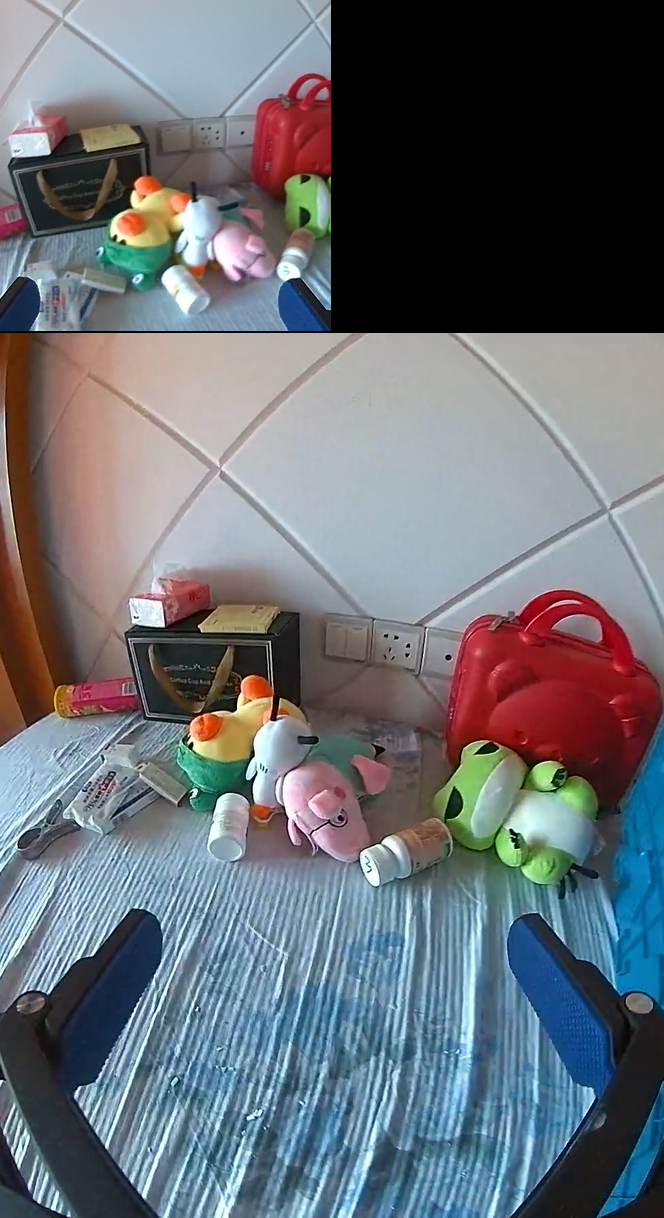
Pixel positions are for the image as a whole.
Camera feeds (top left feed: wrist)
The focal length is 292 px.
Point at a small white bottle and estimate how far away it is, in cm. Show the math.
Pixel: (185, 290)
Edge pixels: (173, 298), (196, 281)
Apparent size = sqrt((196 - 173)^2 + (298 - 281)^2) = 29 px
Actual size: about 4.4 cm
Depth = focal length * actual size / apparent size = 292 * 4.4 / 29 = 44.3 cm
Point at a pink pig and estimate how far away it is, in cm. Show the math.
Pixel: (244, 252)
Edge pixels: (218, 264), (264, 239)
Apparent size = sqrt((264 - 218)^2 + (264 - 239)^2) = 52 px
Actual size: about 8.5 cm
Depth = focal length * actual size / apparent size = 292 * 8.5 / 52 = 47.7 cm
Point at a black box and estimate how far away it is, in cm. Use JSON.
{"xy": [81, 185], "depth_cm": 55.7}
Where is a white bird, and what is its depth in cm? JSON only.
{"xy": [200, 228], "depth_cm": 45.2}
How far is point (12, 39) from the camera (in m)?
0.494
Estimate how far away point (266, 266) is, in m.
0.459
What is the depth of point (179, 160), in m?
0.708
